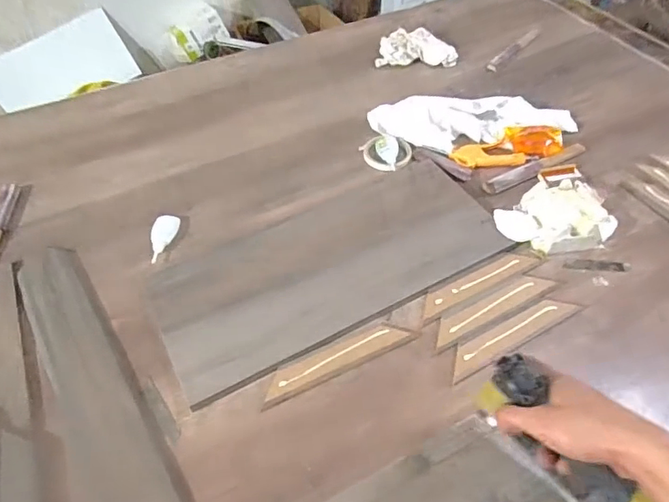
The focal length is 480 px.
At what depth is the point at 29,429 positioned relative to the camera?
0.60m

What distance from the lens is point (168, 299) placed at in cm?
68.1

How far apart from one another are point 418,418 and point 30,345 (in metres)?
0.54

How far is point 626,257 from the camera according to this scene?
2.465ft

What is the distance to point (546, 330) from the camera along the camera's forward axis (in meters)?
0.69

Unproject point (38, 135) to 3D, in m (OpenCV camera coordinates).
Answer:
(-0.560, -0.218, 0.916)

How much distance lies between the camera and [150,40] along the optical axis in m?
2.06

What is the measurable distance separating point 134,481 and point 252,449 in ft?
0.46

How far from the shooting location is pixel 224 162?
2.918 feet

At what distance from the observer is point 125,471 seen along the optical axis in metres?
0.57

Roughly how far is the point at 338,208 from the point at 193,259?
0.777 feet

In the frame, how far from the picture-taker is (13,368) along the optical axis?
2.169 ft

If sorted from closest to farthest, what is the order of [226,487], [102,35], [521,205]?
[226,487] → [521,205] → [102,35]

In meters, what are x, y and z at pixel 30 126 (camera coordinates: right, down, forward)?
(-0.584, -0.240, 0.930)

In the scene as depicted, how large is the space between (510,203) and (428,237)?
0.22m

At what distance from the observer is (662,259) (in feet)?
2.46

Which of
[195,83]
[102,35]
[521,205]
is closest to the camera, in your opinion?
[521,205]

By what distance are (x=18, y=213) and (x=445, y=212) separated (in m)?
0.72

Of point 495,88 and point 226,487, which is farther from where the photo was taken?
point 495,88

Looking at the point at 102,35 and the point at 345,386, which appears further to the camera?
the point at 102,35

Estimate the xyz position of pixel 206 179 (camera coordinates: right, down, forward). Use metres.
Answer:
(-0.231, -0.128, 0.872)

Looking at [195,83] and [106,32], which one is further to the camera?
[106,32]

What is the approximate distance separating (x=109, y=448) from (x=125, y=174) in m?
0.49
